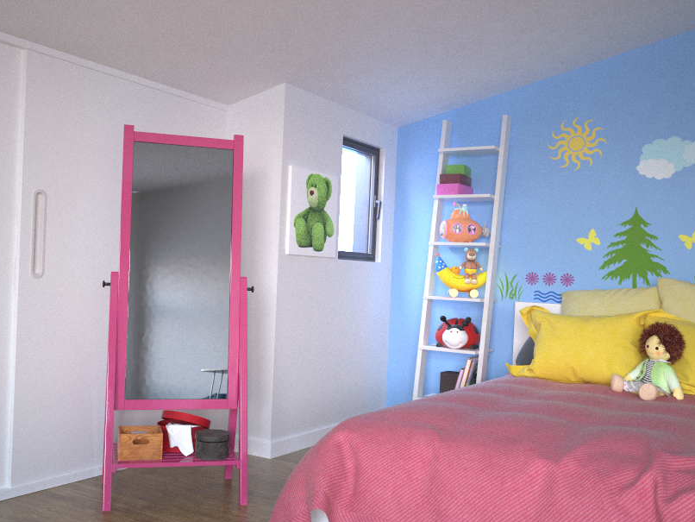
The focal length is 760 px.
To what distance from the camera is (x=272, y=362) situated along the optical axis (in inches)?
147

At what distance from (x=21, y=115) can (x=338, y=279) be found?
1.91m

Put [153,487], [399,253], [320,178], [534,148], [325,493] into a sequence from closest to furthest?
[325,493]
[153,487]
[320,178]
[534,148]
[399,253]

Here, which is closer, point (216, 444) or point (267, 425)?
point (216, 444)

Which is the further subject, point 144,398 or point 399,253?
point 399,253

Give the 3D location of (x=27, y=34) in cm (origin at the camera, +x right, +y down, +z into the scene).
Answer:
(-120, -85, 285)

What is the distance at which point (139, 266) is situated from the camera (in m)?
3.03

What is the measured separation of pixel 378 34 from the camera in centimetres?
339

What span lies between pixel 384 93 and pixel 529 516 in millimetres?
2612

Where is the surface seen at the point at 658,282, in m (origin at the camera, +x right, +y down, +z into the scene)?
(1.52, 0.11, 3.79)

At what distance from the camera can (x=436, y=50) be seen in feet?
12.1

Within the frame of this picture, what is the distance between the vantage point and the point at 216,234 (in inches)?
124

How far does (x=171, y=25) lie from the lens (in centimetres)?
298

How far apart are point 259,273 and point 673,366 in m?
1.93

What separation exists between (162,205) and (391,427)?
1329mm

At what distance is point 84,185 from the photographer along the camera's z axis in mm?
3167

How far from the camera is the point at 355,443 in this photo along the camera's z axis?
243 centimetres

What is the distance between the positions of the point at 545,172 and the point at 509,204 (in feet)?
0.86

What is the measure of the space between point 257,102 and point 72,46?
105cm

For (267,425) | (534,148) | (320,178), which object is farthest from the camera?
(534,148)

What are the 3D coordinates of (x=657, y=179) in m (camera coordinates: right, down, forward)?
(1.60, -0.42, 4.01)

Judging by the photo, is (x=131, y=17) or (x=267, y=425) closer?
(x=131, y=17)

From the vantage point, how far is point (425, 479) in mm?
2289
